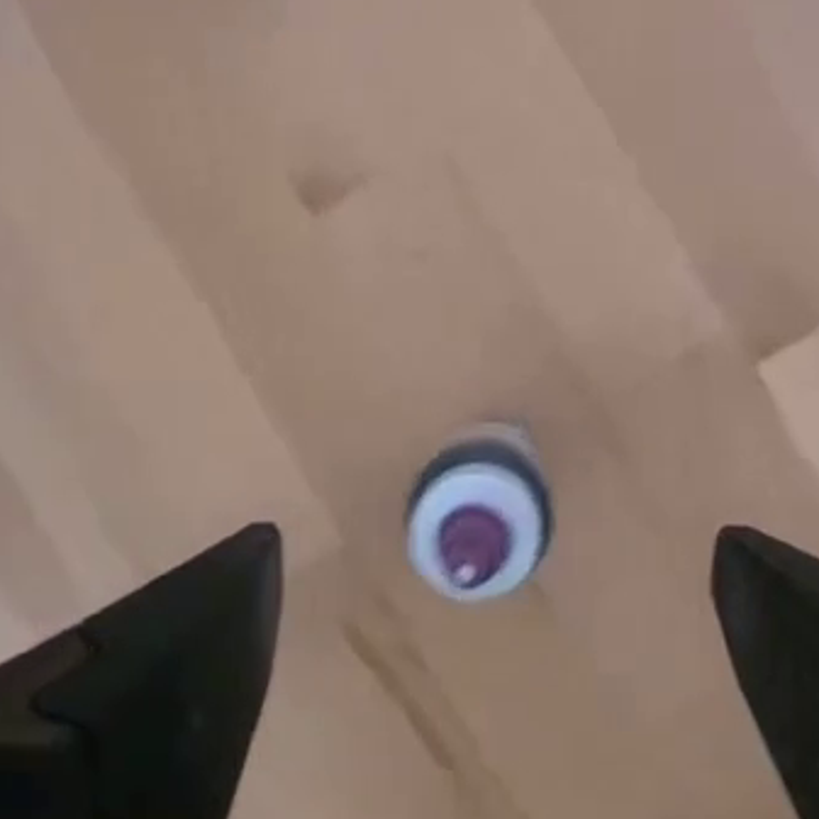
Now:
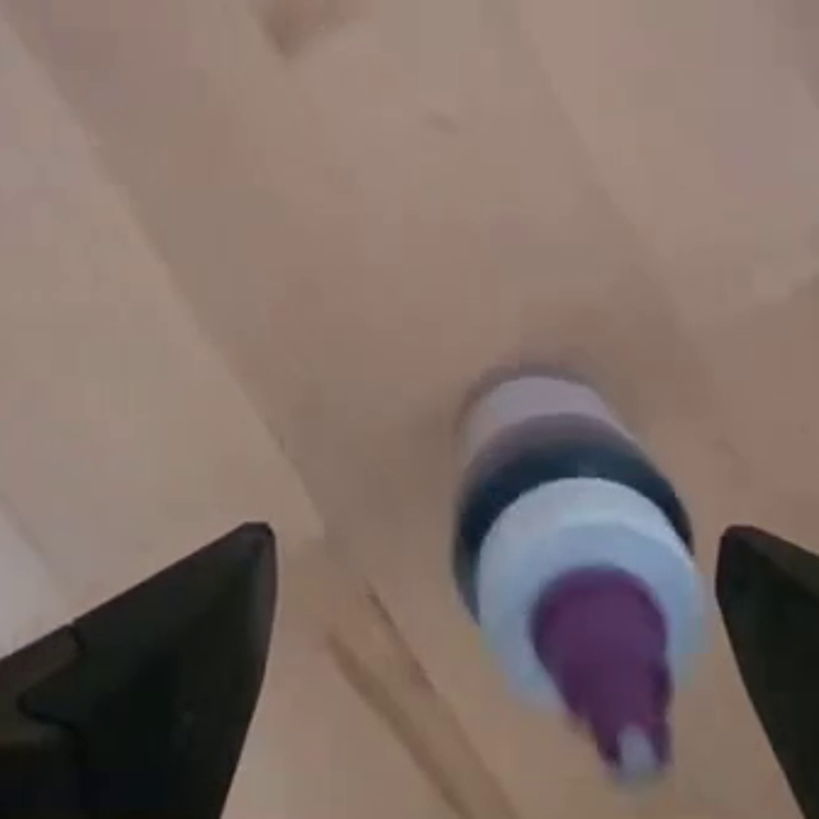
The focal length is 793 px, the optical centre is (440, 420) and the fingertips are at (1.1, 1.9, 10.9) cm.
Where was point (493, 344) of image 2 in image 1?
[456, 404]
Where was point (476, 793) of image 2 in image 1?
[465, 756]
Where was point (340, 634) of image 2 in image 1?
[355, 623]
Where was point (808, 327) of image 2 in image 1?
[684, 386]
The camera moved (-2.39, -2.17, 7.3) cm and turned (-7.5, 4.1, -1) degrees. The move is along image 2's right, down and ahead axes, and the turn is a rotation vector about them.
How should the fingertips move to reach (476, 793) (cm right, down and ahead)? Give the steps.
Match in image 1: (465, 756)
Lens distortion: small
Without the rotation = (465, 756) rotated by (7.5, -4.1, 1) degrees = (404, 639)
Parallax in y = 639 − 793 = -154 px
Pixels from centre = 639 − 420 = 219 px
Depth = (focal length × move down − pixels from centre × move ahead) / parallax = (793 × (-2.17) − 219 × 7.3) / (-154) = (-1720.81 − 1598.7) / (-154) = -3319.51 / (-154) = 21.6 cm
Right of the camera = (x − centre x) × depth / focal length = (476 − 440) × 21.6 / 793 = 1.0 cm
Down from the camera = (y − centre y) × depth / focal length = (793 − 420) × 21.6 / 793 = 10.2 cm
From the fingertips = (right, down, depth) − fingertips = (1.0, 10.2, 21.6) − (1.1, 1.9, 10.9) = (-0.1, 8.3, 10.7) cm
Would the fingertips close on that exact spot? no
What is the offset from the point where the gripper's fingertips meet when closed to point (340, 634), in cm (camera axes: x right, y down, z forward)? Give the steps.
Match in image 1: (355, 623)
Lens distortion: small
Without the rotation = (355, 623) rotated by (7.5, -4.1, 1) degrees = (297, 515)
Parallax in y = 515 − 634 = -119 px
Pixels from centre = 515 − 420 = 95 px
Depth = (focal length × move down − pixels from centre × move ahead) / parallax = (793 × (-2.17) − 95 × 7.3) / (-119) = (-1720.81 − 693.5) / (-119) = -2414.31 / (-119) = 20.3 cm
Right of the camera = (x − centre x) × depth / focal length = (340 − 440) × 20.3 / 793 = -2.6 cm
Down from the camera = (y − centre y) × depth / focal length = (634 − 420) × 20.3 / 793 = 5.5 cm
From the fingertips = (right, down, depth) − fingertips = (-2.6, 5.5, 20.3) − (1.1, 1.9, 10.9) = (-3.7, 3.6, 9.4) cm
Would the fingertips close on that exact spot? no
